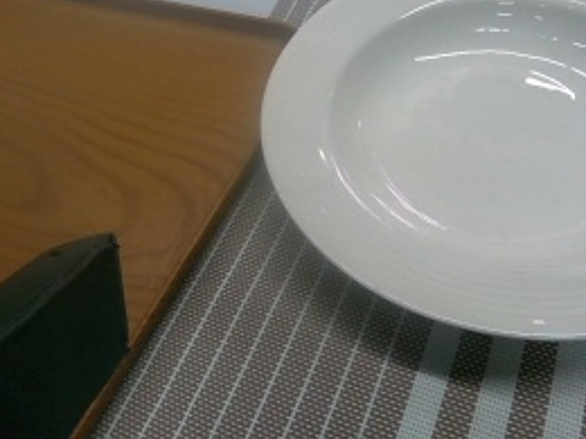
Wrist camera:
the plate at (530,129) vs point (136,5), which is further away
point (136,5)
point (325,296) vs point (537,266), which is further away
point (325,296)
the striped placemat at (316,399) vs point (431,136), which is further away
point (431,136)
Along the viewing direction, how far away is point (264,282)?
8.4 inches
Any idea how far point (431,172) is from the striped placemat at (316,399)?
4.3 inches
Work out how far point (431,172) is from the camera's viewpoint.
8.6 inches
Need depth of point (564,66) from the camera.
9.2 inches
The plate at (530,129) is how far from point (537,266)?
3.1 inches
